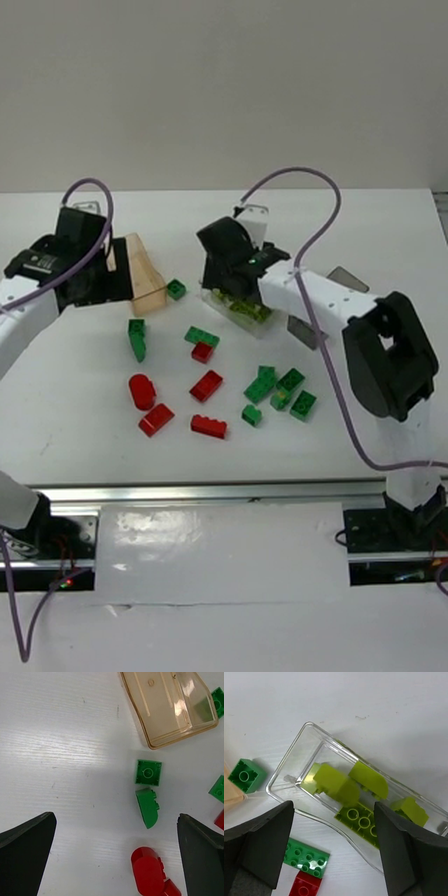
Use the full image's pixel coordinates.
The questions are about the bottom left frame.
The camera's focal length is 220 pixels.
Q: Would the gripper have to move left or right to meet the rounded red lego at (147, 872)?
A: Right.
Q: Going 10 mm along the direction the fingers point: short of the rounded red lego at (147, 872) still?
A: Yep.
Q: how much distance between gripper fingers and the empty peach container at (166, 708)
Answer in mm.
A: 201 mm.
